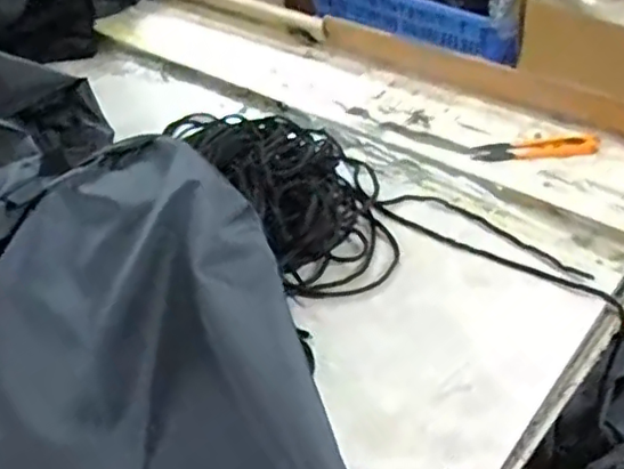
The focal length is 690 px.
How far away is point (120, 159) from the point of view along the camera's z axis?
501 mm

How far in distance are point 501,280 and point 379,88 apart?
0.819ft

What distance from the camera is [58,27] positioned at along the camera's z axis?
0.764 metres

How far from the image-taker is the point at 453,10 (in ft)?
4.879

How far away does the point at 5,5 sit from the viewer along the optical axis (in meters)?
0.762

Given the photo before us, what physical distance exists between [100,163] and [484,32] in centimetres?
111.2

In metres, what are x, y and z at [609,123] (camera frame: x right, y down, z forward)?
(0.251, -0.093, 0.583)

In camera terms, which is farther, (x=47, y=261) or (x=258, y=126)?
(x=258, y=126)

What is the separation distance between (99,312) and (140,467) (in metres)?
0.104

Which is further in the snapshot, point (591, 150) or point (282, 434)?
point (591, 150)

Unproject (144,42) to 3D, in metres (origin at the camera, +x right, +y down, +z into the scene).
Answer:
(-0.186, -0.212, 0.768)

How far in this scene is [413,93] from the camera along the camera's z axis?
64.5 centimetres

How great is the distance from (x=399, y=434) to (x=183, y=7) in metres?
0.597

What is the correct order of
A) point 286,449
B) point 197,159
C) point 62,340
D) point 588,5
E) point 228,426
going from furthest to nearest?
point 588,5
point 197,159
point 62,340
point 228,426
point 286,449

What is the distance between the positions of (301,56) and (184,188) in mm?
328

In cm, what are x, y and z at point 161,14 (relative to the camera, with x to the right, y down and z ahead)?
(-17.5, -25.7, 80.8)

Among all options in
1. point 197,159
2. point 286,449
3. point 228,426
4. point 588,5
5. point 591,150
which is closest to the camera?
point 286,449

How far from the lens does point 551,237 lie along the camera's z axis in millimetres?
515

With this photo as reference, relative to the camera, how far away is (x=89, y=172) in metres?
0.499

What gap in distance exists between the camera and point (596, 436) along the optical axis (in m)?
0.775

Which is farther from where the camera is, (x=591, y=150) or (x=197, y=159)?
(x=591, y=150)

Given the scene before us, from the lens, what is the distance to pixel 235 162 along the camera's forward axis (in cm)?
54.1

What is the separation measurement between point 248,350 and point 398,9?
4.688ft
